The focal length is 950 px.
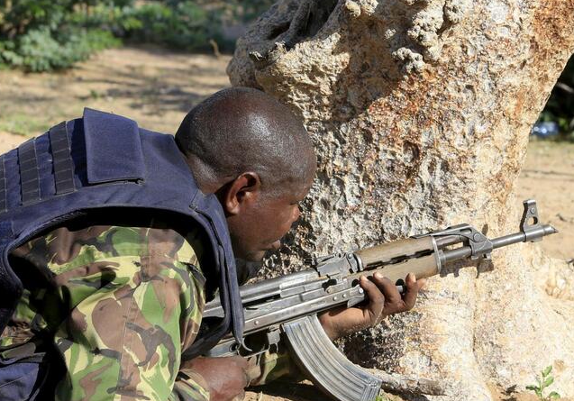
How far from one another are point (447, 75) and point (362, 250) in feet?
2.25

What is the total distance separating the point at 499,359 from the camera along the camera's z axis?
12.3ft

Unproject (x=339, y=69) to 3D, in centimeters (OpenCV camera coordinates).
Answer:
(19, -46, 337)

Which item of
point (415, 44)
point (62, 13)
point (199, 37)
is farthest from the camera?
point (199, 37)

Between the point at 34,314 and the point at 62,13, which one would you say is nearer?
the point at 34,314

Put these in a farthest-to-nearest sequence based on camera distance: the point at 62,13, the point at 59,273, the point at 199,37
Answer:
the point at 199,37 > the point at 62,13 > the point at 59,273

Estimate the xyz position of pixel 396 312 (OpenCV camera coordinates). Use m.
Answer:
(0.39, 0.40, 3.36)

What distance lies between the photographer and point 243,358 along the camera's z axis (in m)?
3.21

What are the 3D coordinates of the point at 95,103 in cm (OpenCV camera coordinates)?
(-169, -86, 843)

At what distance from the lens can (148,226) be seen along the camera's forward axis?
2653 mm

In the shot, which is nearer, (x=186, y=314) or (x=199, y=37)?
(x=186, y=314)

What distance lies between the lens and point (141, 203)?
2572 mm

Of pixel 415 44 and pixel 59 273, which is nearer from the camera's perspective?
pixel 59 273

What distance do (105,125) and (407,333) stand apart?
4.74 ft

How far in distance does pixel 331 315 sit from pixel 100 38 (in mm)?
6825

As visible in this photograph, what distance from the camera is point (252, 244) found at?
9.81ft

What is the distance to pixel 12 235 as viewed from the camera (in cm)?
256

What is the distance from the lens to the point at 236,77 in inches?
146

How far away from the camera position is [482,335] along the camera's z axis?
3.73 meters

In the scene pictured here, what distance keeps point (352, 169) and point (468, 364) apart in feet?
2.79

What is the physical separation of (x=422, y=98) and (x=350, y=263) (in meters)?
0.64

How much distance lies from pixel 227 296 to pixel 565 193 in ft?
15.1

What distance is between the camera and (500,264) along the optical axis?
374 centimetres
